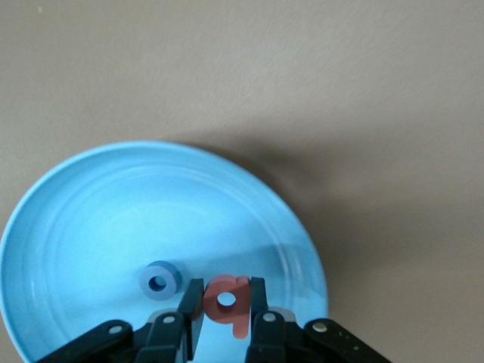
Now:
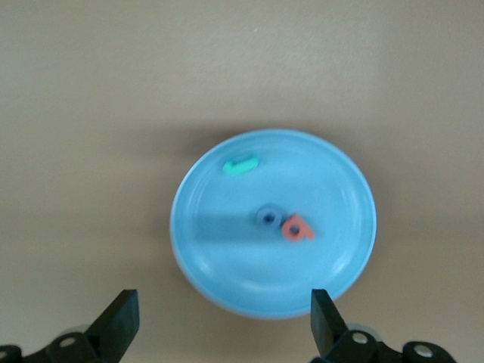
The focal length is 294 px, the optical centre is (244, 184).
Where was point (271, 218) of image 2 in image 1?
[161, 283]
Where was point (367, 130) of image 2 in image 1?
[263, 108]
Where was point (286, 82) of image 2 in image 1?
[114, 74]
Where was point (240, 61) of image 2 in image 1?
[38, 64]
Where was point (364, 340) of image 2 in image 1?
on the gripper
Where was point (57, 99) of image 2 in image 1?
out of view
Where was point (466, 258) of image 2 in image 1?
out of view
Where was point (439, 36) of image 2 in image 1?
out of view
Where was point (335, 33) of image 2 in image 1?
out of view
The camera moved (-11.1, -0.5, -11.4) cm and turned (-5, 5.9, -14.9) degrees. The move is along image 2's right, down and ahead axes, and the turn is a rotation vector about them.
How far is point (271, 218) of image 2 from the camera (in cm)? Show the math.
In image 1: (161, 283)
Lens distortion: small
Without the rotation = (161, 283) rotated by (5, -5.9, 14.9) degrees = (110, 230)
Parallax in x = 110 - 271 = -161 px
Pixels from centre = 110 - 244 = -134 px
Depth = (focal length * move right - pixels from centre * move ahead) / parallax = (294 * (-11.1) - (-134) * (-11.4)) / (-161) = (-3263.4 - 1527.6) / (-161) = -4791 / (-161) = 29.8 cm
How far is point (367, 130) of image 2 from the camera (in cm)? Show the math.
In image 1: (263, 108)
Lens distortion: small
Without the rotation = (263, 108) rotated by (5, -5.9, 14.9) degrees = (256, 84)
Parallax in x = 256 - 367 = -111 px
Pixels from centre = 256 - 244 = 12 px
Depth = (focal length * move right - pixels from centre * move ahead) / parallax = (294 * (-11.1) - 12 * (-11.4)) / (-111) = (-3263.4 - (-136.8)) / (-111) = -3126.6 / (-111) = 28.2 cm
